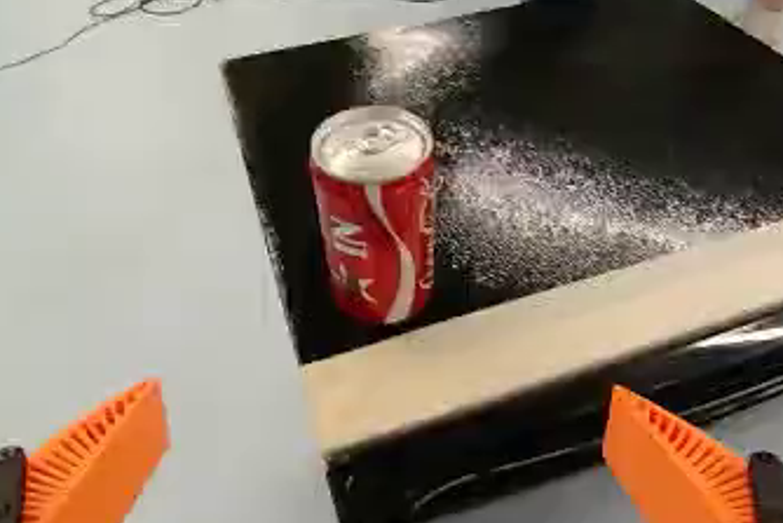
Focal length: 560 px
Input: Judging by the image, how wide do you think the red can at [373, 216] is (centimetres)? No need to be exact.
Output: It measures about 6 centimetres.
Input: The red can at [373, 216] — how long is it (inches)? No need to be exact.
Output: Probably 5 inches.
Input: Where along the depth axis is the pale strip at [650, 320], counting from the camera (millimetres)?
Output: The camera is 308 millimetres from the pale strip at [650, 320].
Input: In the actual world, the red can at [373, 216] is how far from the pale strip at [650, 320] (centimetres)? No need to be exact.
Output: About 16 centimetres apart.
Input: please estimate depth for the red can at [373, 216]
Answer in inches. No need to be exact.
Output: Depth: 10 inches.
